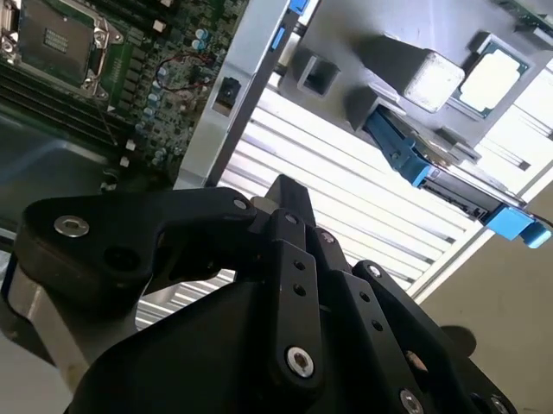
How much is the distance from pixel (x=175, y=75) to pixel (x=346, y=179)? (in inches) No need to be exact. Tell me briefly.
As the crow flies, pixel (x=175, y=75) to pixel (x=346, y=179) is 8 inches.
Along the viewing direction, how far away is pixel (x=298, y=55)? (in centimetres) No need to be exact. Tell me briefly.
The camera sees pixel (x=298, y=55) at a depth of 32 centimetres.
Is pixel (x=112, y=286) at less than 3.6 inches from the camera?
yep
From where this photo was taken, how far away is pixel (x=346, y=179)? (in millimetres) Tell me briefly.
The estimated depth of pixel (x=346, y=179) from the camera is 395 millimetres.
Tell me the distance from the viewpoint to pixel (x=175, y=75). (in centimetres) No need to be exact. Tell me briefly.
Seen from the camera, pixel (x=175, y=75) lies at a depth of 31 centimetres.
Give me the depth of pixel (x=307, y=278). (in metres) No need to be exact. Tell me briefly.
The range from the camera to pixel (x=307, y=278) is 0.09 metres.
